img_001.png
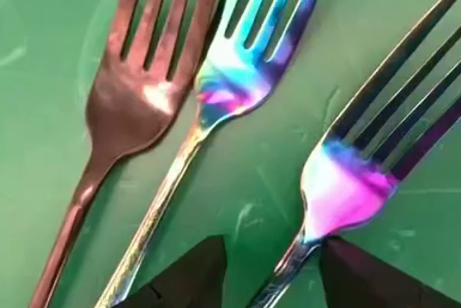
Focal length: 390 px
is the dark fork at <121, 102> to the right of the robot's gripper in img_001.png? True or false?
False.

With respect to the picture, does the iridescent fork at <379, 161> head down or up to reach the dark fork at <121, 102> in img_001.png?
Up.

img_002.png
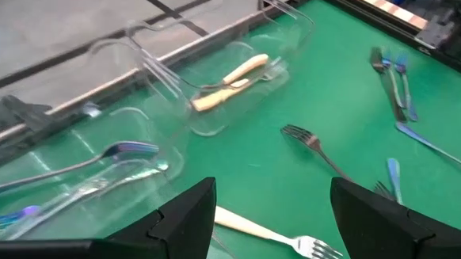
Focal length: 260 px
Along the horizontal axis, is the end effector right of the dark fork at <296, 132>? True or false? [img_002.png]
False.

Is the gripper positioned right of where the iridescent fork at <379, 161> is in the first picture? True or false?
False.

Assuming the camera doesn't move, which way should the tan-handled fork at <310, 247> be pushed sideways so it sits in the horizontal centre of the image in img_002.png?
Left.

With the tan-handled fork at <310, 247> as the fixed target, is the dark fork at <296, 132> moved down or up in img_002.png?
Down.

